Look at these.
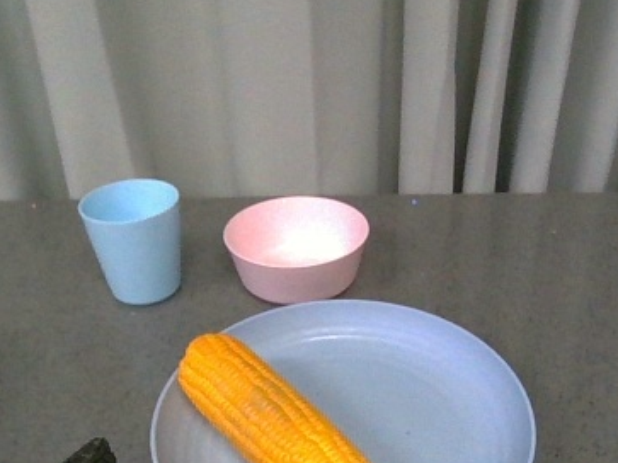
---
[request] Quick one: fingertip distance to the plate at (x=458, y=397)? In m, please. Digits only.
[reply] 0.353
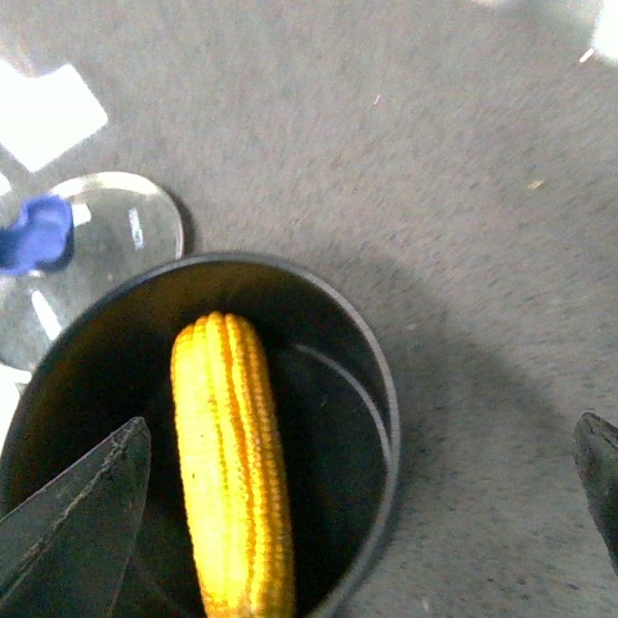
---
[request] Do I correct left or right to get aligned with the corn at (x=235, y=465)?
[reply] left
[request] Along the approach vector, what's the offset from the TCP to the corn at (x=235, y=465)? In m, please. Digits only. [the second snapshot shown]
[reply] 0.092
